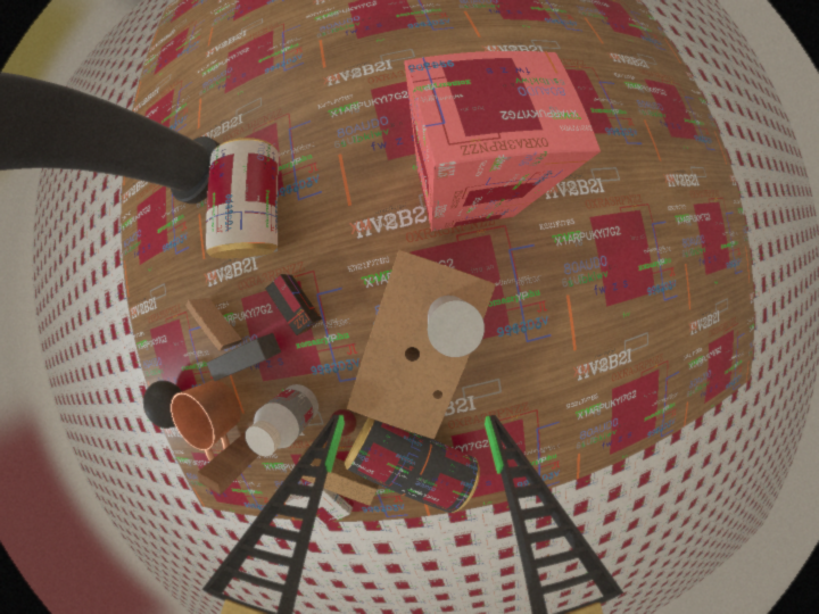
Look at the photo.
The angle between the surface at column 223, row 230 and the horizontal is 8 degrees.
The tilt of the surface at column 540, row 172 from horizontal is 90 degrees.
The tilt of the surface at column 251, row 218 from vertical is 39 degrees.
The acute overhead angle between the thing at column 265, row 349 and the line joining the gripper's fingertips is 23 degrees.
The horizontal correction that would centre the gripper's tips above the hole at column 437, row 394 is 4 cm.
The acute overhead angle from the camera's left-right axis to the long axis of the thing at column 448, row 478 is 28 degrees.
